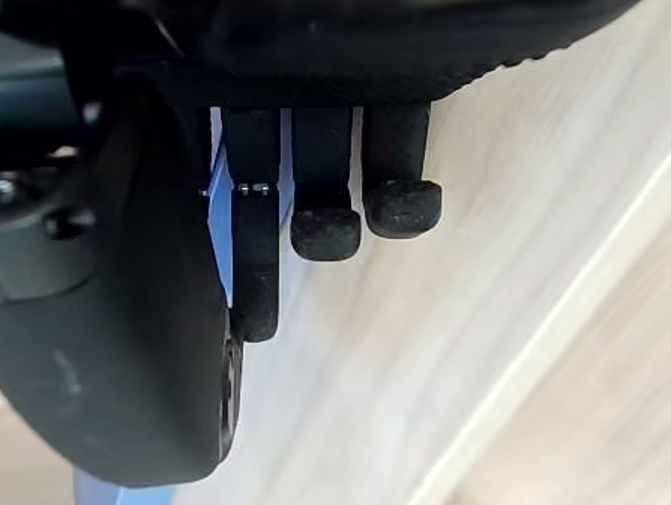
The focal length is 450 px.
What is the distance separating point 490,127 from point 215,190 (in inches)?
3.30

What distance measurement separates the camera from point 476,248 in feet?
0.442

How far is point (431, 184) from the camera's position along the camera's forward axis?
120 millimetres

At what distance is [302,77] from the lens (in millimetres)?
72

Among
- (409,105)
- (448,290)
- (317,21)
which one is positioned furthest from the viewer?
(448,290)

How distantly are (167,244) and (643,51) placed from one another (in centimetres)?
10.9

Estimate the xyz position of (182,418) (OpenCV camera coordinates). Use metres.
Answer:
(-0.023, 0.025, 0.066)

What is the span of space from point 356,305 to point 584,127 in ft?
0.278

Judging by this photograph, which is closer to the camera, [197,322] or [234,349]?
[197,322]

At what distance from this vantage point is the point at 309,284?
0.572ft

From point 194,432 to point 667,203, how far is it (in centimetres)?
11.4

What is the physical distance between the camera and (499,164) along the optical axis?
0.424 feet

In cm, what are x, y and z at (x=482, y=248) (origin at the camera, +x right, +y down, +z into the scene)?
(4.2, -0.1, 13.4)

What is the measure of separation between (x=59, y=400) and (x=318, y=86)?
6.0 cm

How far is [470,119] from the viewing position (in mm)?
133

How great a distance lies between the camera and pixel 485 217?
0.133 meters

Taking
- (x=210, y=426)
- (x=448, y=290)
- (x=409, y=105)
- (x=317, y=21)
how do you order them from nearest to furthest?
(x=317, y=21) → (x=210, y=426) → (x=409, y=105) → (x=448, y=290)

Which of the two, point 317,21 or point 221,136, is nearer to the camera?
point 317,21

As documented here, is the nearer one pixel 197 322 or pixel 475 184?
pixel 197 322

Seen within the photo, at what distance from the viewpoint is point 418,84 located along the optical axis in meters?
0.085

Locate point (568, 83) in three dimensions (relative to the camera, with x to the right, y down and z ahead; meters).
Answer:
(0.056, -0.041, 0.115)

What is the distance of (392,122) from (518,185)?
0.039 m

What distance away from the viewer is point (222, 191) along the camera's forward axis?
143 millimetres
